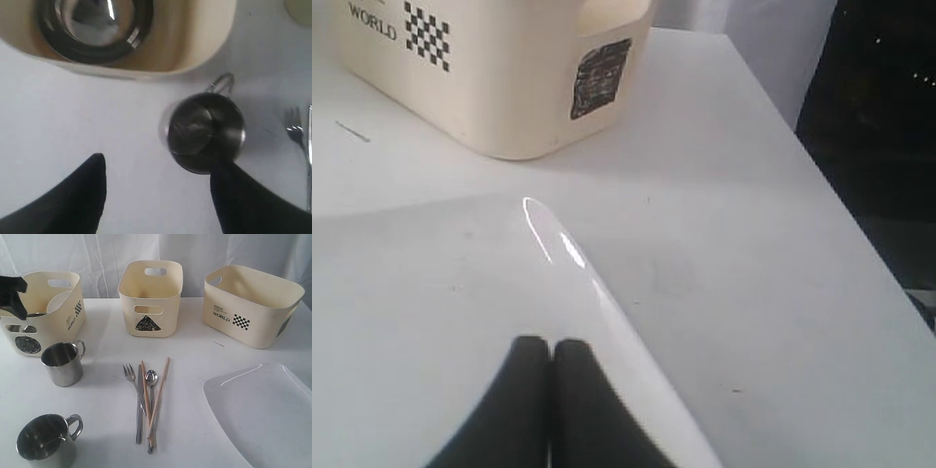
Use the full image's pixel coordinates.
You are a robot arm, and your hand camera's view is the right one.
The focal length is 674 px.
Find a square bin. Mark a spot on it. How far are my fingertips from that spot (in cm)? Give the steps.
Where the fingertips would meet: pixel (547, 382), depth ≈ 12.0 cm
Square bin: pixel (498, 18), depth ≈ 39.3 cm
Ahead = object depth - fingertip depth = 39.3 - 12.0 = 27.3 cm
Right of the fingertips ≈ -3.0 cm
Down from the fingertips ≈ -13.9 cm
Distance = √(ahead² + right² + down²) = √(27.3² + (-3.0)² + (-13.9)²) = 30.8 cm
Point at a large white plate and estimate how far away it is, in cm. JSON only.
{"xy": [319, 340], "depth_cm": 32.4}
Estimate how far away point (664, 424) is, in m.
0.306
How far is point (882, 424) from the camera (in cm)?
32.4
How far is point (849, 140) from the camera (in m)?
1.327
